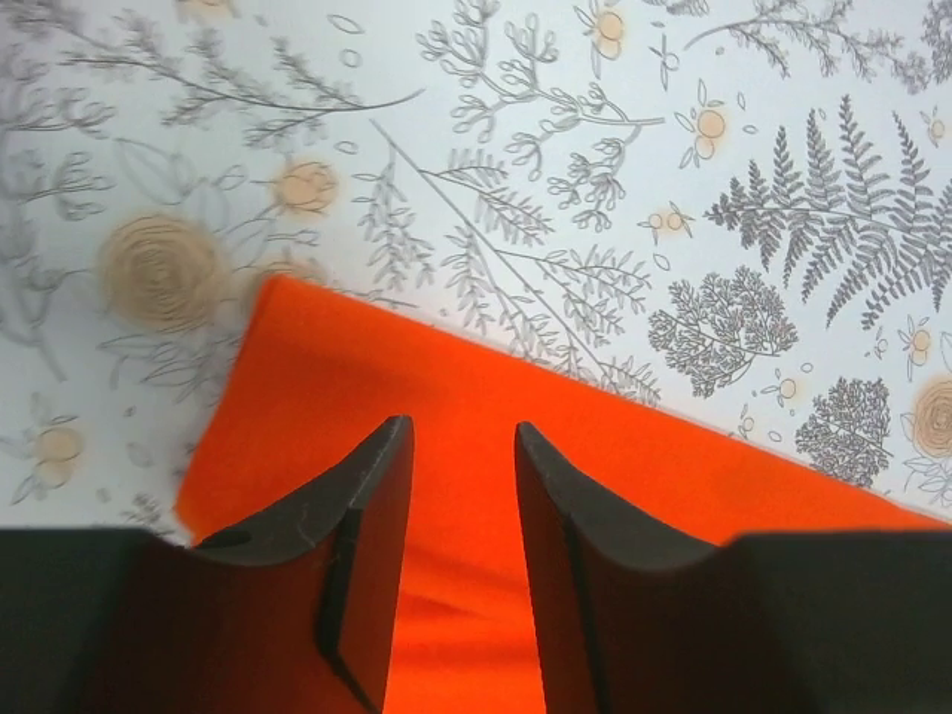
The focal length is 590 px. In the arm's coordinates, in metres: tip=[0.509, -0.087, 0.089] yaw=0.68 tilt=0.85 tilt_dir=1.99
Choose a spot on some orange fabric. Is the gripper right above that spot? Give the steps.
Orange fabric: at (332, 363)
Where the gripper would land: (409, 400)
Offset right in the image ~ -0.027 m
Offset up in the image ~ 0.014 m
Image right, in the arm's axes = (cos(yaw), sin(yaw)) = (cos(0.68), sin(0.68)) = (0.778, 0.629)
Image up, in the arm's axes = (-sin(yaw), cos(yaw)) = (-0.629, 0.778)
Move = offset right * image right + offset up * image up = -0.027 * (0.778, 0.629) + 0.014 * (-0.629, 0.778) = (-0.030, -0.006) m
Goal = tip + move = (0.509, -0.087) + (-0.030, -0.006) = (0.479, -0.093) m
Length of the move = sqrt((-0.030)**2 + (-0.006)**2) = 0.031 m
Lined up (within 0.02 m)? 0.031 >= 0.02, so no
